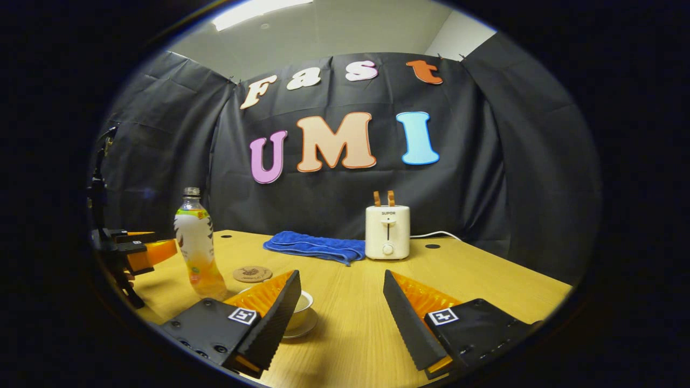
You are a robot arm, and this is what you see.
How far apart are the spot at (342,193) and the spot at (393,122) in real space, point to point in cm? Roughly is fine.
46

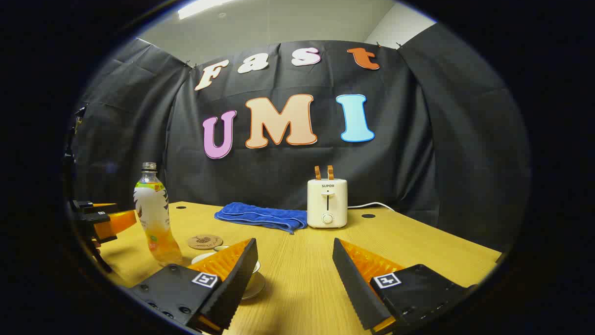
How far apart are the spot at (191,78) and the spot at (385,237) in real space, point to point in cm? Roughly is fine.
185

